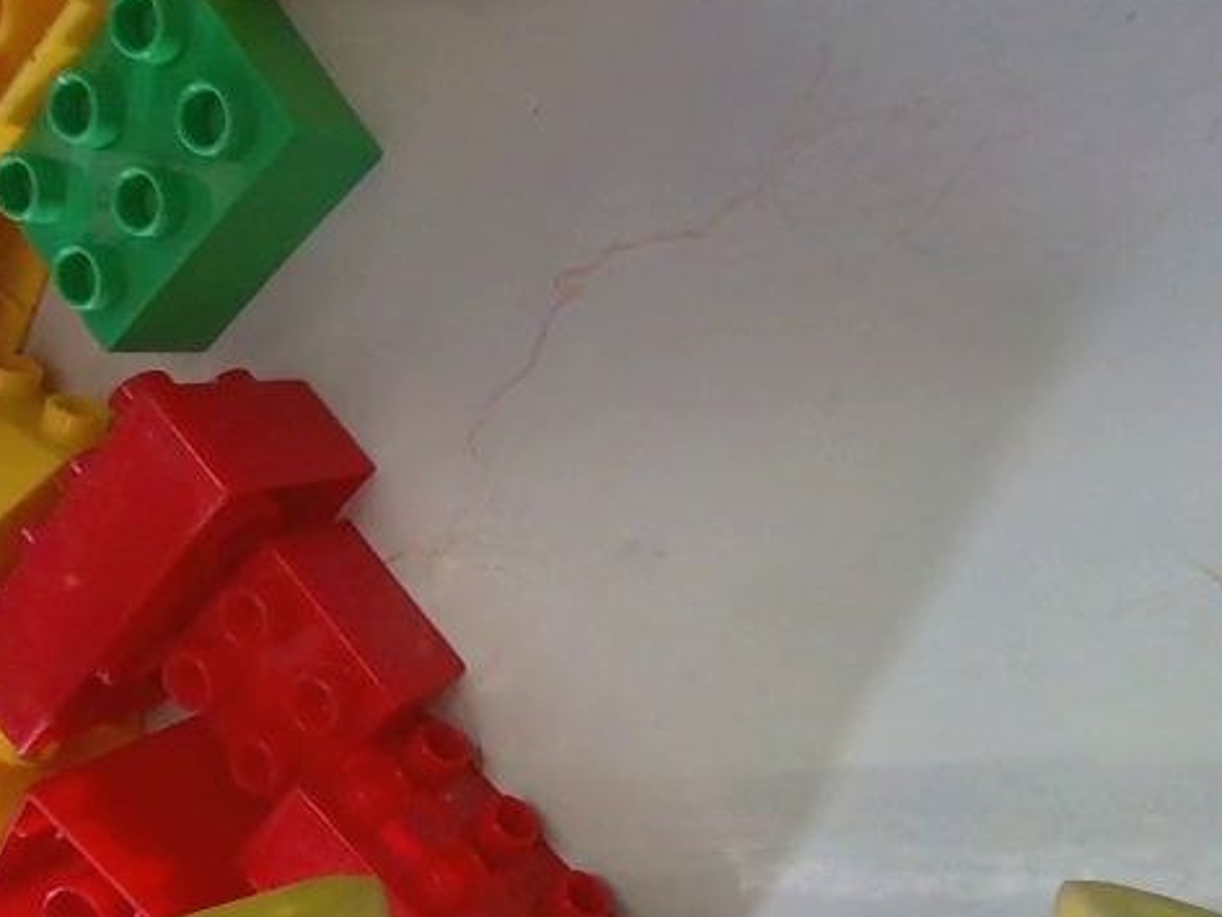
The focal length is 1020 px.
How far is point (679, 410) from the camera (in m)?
0.14
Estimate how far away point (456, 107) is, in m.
0.14
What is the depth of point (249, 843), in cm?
14.3
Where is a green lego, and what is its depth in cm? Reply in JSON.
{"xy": [198, 143], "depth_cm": 13.3}
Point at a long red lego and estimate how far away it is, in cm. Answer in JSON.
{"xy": [226, 462], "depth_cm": 13.5}
